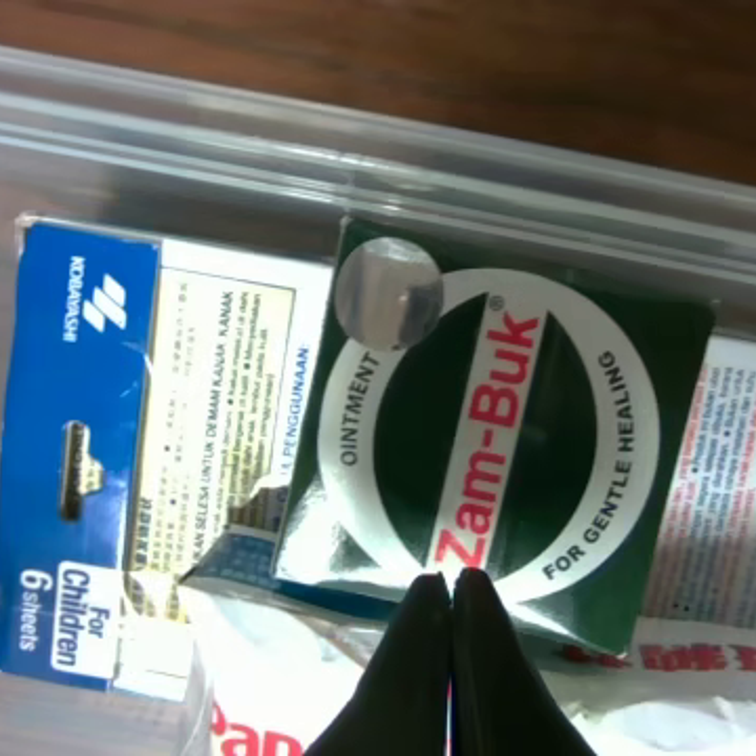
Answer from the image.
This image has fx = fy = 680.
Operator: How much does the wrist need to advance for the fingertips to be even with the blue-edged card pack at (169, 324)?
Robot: 5.5 cm.
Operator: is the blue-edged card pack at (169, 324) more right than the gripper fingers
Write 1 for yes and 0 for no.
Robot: 0
